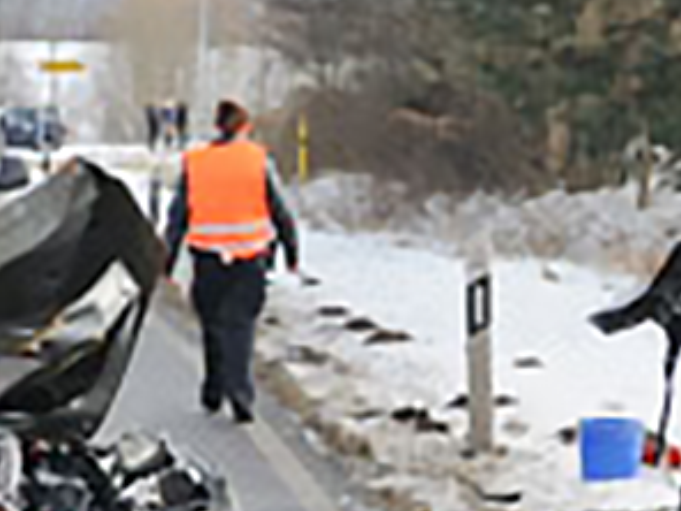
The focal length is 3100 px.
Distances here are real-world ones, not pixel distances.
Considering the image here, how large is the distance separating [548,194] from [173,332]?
648 inches

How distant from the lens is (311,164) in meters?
44.2

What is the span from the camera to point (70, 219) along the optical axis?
19.5ft

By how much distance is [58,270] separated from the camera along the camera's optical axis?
19.4 ft

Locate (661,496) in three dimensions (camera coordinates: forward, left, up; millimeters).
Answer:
(11468, -1195, -893)

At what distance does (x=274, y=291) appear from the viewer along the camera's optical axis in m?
26.8

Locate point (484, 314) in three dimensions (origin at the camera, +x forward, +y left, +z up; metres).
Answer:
(13.17, -0.61, -0.25)

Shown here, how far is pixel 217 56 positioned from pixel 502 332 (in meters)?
59.0

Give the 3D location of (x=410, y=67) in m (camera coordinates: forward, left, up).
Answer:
(41.96, -0.96, 2.53)

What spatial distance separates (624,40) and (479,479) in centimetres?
1996

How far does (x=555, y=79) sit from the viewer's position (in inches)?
1316

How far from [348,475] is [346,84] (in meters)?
31.8

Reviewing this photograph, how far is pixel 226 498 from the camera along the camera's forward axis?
23.1 ft

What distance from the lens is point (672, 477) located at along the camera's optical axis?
1124 centimetres

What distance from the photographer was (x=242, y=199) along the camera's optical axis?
14.8 m

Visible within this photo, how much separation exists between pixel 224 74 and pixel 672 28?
44038mm

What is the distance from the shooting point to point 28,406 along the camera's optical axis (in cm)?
623
